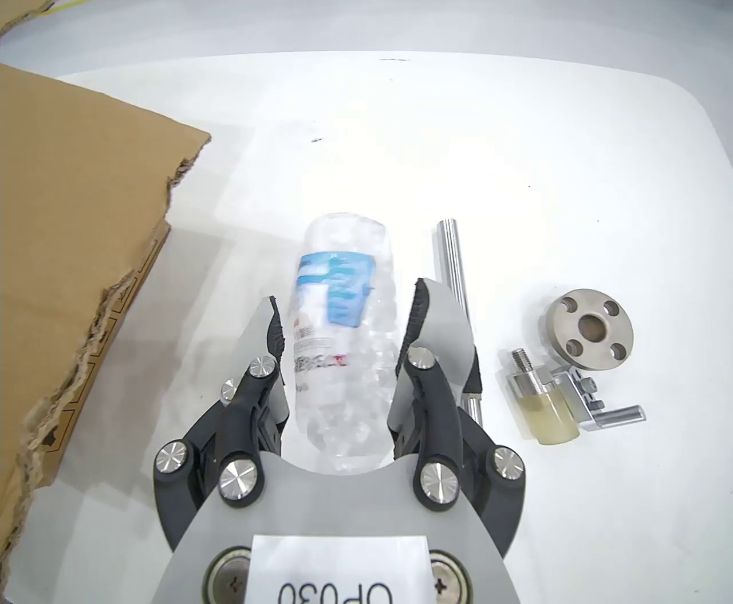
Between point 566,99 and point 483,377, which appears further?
point 566,99

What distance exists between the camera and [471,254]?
0.744 ft

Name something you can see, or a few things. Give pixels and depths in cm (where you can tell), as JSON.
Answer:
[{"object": "round metal flange", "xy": [589, 328], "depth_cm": 18.3}, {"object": "little bracket", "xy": [595, 402], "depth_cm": 16.5}, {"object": "clear crumpled plastic bottle", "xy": [343, 321]}, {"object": "threaded stud", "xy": [541, 400], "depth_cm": 17.1}, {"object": "steel rod", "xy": [452, 263], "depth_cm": 22.2}]

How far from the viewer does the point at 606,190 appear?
0.237m

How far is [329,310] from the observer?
0.162 meters

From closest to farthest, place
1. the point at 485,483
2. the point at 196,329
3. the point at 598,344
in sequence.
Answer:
the point at 485,483 → the point at 598,344 → the point at 196,329

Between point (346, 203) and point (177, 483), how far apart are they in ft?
0.753

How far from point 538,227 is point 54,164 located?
30.9cm

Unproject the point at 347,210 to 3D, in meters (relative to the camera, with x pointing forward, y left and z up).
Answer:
(0.250, 0.003, 0.075)

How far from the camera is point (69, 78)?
0.359 meters

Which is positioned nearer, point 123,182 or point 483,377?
point 123,182

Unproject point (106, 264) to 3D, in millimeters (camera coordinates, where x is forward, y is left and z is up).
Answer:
(106, 94, 11)

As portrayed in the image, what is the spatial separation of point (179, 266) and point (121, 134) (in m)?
0.147

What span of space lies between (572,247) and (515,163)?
0.314ft

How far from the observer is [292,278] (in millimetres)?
232

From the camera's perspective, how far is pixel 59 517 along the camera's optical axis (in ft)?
0.616

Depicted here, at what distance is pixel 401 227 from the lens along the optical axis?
24.0cm

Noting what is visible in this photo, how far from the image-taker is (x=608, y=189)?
236 mm
